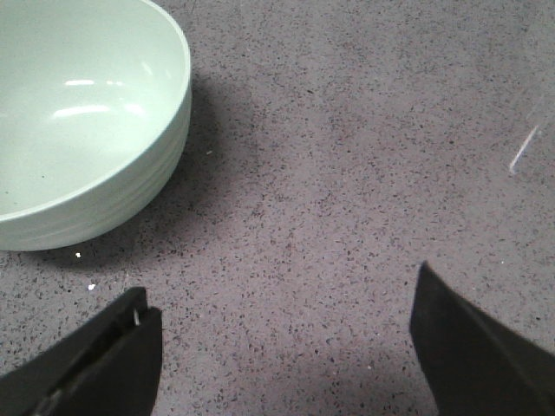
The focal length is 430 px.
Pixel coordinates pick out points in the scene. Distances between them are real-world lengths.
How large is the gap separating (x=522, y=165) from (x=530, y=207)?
0.122 ft

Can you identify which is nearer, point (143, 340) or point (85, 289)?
point (143, 340)

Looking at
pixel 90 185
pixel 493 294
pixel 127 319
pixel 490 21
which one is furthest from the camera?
pixel 490 21

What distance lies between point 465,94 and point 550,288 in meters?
0.173

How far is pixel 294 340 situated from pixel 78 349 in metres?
0.190

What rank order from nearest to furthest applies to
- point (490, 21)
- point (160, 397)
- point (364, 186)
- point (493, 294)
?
point (160, 397) → point (493, 294) → point (364, 186) → point (490, 21)

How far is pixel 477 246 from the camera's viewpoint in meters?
0.287

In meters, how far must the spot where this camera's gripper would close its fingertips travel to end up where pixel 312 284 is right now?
0.161

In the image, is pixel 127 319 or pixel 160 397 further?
pixel 160 397

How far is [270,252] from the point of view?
0.287m

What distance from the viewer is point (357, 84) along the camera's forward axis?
0.373m

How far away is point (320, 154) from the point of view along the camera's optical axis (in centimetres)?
33.2

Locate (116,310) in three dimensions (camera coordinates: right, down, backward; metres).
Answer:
(-0.035, 0.025, -0.096)

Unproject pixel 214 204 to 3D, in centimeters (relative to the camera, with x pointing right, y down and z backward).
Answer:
(-4.4, 0.4, -30.9)

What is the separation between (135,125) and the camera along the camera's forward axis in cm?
33.4

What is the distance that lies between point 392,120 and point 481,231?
0.368ft

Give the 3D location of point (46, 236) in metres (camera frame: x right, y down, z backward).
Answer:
(-0.116, 0.019, -0.219)

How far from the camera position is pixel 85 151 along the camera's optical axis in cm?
32.6

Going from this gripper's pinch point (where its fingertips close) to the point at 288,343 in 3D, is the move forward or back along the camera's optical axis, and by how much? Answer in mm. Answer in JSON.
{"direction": "forward", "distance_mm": 139}

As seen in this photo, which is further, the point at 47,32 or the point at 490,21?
the point at 490,21

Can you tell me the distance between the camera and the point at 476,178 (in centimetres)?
31.7

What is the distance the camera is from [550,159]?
0.325 m

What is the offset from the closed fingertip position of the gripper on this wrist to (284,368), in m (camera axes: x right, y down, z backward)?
(0.002, 0.067, -0.131)

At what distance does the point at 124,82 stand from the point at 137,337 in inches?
11.10

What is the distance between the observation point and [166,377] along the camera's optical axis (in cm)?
24.7

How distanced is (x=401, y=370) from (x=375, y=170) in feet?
0.466

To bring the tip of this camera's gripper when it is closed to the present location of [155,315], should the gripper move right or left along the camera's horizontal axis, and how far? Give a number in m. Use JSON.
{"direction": "left", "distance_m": 0.034}
